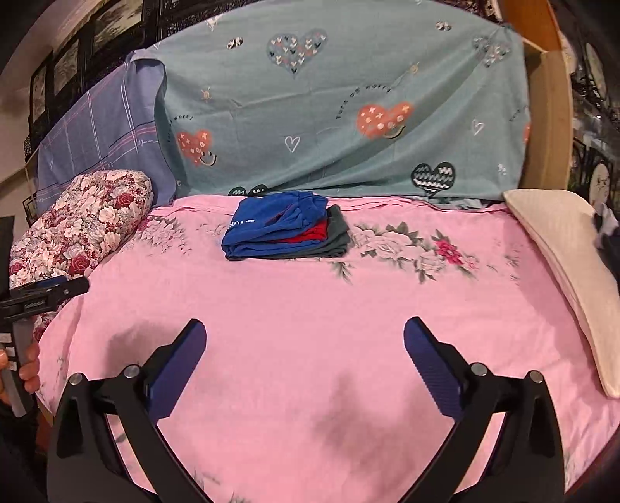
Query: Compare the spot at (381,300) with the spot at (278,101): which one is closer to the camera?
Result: spot at (381,300)
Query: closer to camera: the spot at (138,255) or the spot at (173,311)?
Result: spot at (173,311)
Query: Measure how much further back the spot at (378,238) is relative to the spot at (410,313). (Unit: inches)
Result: 6.7
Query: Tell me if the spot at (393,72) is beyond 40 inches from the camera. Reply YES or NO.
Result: NO
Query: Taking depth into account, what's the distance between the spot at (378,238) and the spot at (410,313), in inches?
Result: 8.3
